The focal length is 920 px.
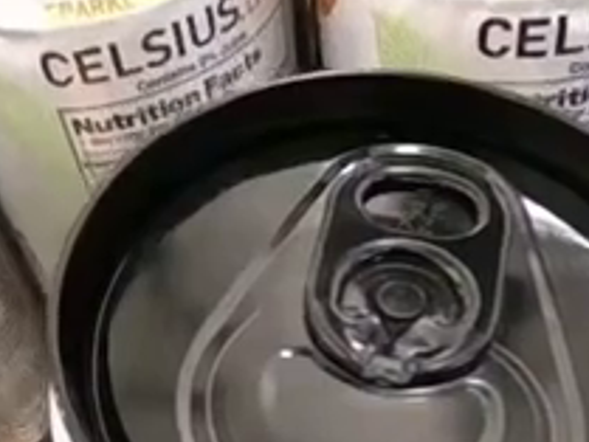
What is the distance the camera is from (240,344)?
0.07 meters

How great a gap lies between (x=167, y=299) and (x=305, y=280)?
0.040 ft

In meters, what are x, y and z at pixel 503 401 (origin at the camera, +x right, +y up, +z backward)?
(0.016, -0.014, -0.072)

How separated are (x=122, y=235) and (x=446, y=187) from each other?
29 millimetres

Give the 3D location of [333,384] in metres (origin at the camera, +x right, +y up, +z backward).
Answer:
(0.003, -0.013, -0.071)

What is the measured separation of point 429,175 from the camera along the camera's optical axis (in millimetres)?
84

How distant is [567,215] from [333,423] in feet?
0.11

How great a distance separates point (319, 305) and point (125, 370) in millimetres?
17

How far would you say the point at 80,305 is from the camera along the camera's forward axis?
77 millimetres

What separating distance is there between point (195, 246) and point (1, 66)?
2.17 inches

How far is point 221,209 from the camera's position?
3.37 inches

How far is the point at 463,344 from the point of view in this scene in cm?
7.3

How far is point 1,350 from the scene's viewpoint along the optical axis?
0.17 metres

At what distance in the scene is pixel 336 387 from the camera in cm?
7.1

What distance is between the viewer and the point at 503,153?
9.2cm

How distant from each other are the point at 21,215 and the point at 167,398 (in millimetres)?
84

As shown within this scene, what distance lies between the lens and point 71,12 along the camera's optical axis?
118 mm

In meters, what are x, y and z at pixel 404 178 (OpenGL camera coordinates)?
(0.010, 0.004, -0.084)
